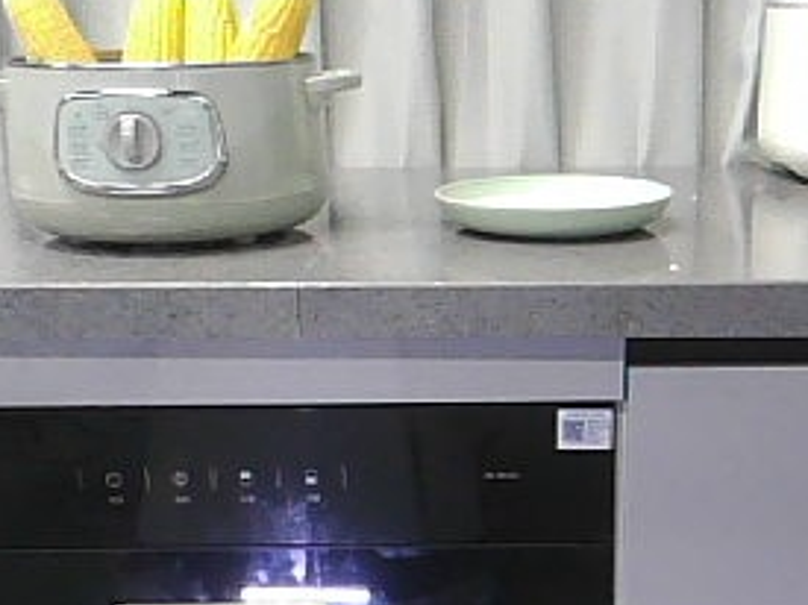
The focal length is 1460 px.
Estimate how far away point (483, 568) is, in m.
1.089
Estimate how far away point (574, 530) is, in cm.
107.9
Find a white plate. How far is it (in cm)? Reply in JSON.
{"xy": [618, 204], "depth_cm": 113.9}
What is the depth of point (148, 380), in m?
1.032
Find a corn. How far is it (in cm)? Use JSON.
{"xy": [283, 4], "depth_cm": 111.5}
